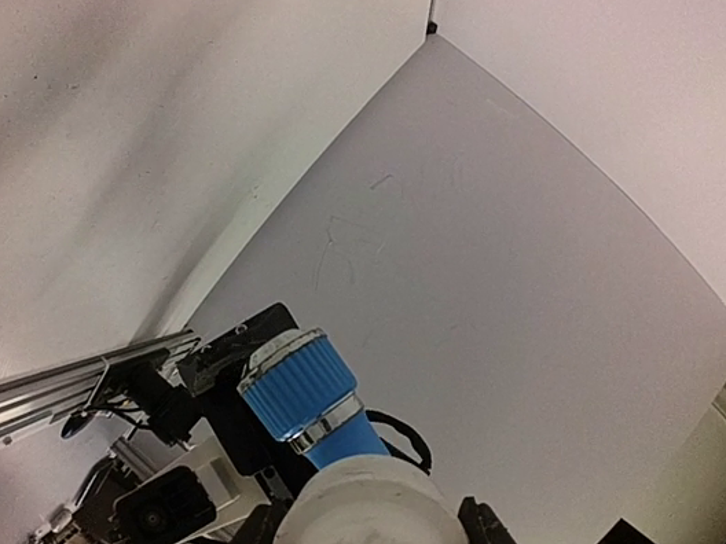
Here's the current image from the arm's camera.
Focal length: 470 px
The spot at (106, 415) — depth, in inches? about 26.2 in
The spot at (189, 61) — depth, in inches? about 12.6 in
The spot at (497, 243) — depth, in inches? about 32.7 in
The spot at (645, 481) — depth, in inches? about 32.2 in
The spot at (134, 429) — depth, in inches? about 33.9 in
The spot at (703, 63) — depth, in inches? about 16.4 in
